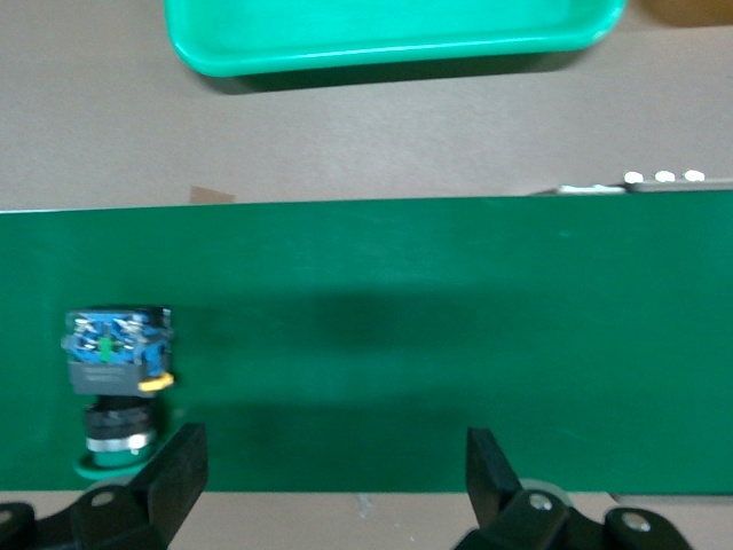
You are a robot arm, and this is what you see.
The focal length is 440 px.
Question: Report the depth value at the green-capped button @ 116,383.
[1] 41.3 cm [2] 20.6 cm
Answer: [2]

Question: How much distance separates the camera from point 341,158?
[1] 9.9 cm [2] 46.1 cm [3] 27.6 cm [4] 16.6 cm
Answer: [3]

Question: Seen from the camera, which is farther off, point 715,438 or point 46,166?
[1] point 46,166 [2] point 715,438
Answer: [1]

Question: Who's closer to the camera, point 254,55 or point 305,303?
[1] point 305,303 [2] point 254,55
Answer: [1]

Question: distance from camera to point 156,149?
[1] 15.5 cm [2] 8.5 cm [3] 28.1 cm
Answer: [3]

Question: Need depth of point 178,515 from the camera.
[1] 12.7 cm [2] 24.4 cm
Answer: [1]

